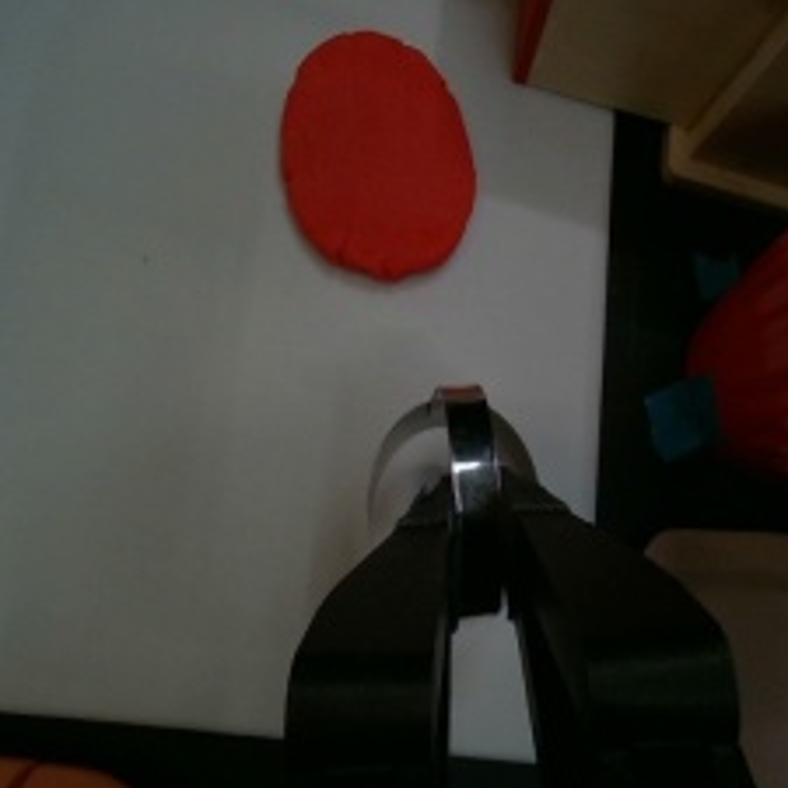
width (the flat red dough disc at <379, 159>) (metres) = 0.08
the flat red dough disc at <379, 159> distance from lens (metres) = 0.22
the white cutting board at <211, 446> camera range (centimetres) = 21
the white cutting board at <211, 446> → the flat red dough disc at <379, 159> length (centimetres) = 11
